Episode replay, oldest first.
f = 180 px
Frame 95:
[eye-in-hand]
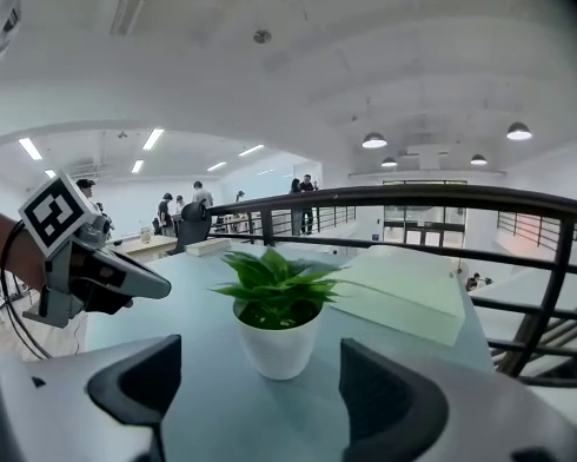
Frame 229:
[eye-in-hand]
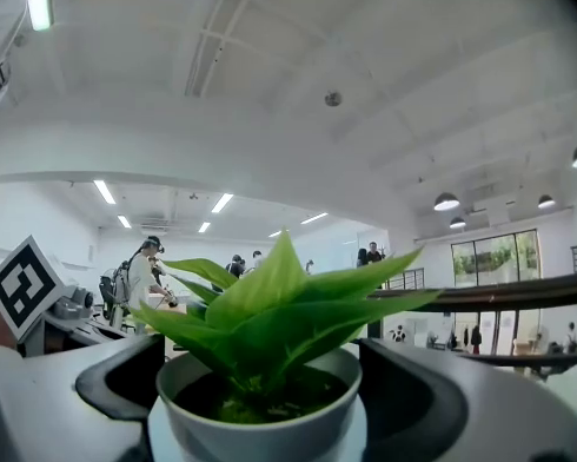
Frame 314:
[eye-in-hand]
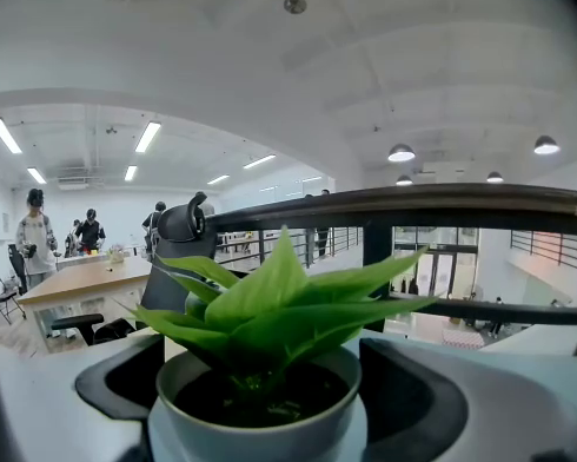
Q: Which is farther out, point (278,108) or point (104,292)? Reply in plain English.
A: Point (278,108) sits farther back.
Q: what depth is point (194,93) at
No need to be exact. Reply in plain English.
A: The depth is 147 centimetres.
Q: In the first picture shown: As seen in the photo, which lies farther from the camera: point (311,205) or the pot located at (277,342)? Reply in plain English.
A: That would be point (311,205).
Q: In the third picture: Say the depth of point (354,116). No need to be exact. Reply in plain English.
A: Roughly 392 centimetres from the viewpoint.
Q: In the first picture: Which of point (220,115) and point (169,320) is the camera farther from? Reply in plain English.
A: Point (220,115) is the more distant one.
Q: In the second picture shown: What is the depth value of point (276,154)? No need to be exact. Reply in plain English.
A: I'd estimate 256 centimetres.
